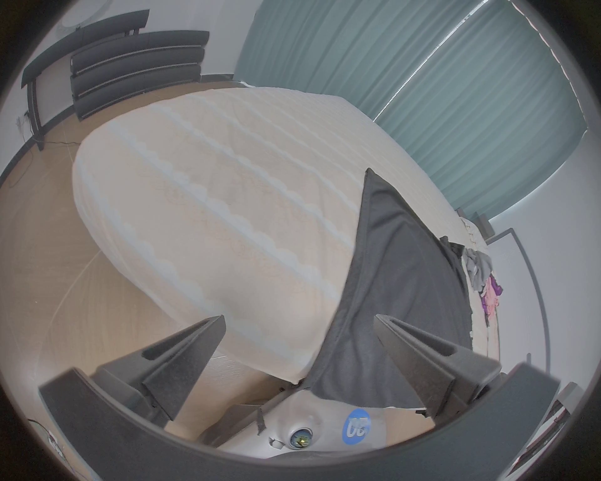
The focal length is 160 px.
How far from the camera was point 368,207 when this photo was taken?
27.9 cm

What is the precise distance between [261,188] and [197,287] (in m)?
0.13

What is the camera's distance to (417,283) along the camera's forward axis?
0.836 ft

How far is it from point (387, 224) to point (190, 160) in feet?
1.07

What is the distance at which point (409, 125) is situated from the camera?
1103 mm

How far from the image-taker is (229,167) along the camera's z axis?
17.9cm

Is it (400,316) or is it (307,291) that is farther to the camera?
(400,316)

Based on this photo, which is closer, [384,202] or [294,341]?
[294,341]

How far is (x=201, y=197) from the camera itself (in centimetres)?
14.7

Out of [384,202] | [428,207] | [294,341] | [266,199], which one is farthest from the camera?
[428,207]

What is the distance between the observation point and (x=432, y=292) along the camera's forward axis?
270 mm

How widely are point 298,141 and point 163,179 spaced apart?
24.4 cm

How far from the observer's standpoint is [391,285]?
21.7 cm

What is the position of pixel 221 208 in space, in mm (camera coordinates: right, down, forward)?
(-79, -32, 153)

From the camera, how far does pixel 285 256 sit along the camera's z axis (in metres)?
0.16

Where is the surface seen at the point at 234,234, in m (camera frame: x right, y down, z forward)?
(-0.063, -0.006, 0.149)

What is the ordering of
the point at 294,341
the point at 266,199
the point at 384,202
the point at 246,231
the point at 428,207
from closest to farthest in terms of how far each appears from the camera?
the point at 294,341 → the point at 246,231 → the point at 266,199 → the point at 384,202 → the point at 428,207

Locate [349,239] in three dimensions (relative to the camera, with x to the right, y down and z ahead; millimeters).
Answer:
(70, -1, 224)

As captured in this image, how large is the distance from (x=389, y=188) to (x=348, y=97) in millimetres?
1472

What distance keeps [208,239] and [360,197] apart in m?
0.27

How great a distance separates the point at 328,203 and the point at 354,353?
19.7cm

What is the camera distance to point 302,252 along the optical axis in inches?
6.89

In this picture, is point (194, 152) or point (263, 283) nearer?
point (263, 283)
